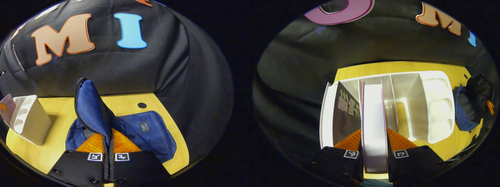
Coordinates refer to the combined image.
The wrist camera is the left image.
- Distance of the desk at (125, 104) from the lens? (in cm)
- Approximately 51.1 cm.
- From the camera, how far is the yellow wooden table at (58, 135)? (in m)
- 0.250 m, roughly.
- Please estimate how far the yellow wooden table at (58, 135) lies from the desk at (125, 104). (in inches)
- About 17.3 in apart.
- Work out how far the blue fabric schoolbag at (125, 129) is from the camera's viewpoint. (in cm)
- I'd estimate 29.4 cm.
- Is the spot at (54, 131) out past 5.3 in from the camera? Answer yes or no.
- yes
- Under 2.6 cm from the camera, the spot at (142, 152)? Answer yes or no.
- no
